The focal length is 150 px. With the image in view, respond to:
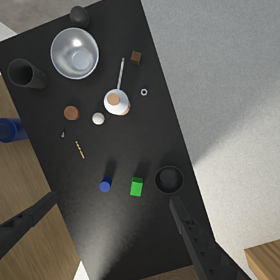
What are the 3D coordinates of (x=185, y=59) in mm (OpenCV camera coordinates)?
(355, -648, 1240)

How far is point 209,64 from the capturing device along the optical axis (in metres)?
1.250

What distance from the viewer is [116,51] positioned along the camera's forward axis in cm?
51.2

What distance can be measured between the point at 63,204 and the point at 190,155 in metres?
1.069

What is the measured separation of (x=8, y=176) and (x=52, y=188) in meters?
0.188

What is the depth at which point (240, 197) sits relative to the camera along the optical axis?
4.626ft

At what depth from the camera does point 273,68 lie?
1.268 meters

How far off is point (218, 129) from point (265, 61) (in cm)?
62.8

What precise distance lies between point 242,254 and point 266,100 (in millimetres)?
1409

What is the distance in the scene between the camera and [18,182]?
0.614m

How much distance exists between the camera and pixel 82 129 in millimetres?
544

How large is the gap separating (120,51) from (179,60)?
2.910 feet

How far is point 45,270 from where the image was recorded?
610mm

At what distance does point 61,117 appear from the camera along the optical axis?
53.6cm

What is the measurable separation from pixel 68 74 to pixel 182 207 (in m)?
0.527

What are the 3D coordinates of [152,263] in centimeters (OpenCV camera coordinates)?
(4.9, 49.6, 62.3)

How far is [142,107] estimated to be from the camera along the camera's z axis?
0.539 metres

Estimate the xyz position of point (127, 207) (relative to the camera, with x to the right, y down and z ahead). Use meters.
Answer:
(-0.052, 0.257, 0.588)
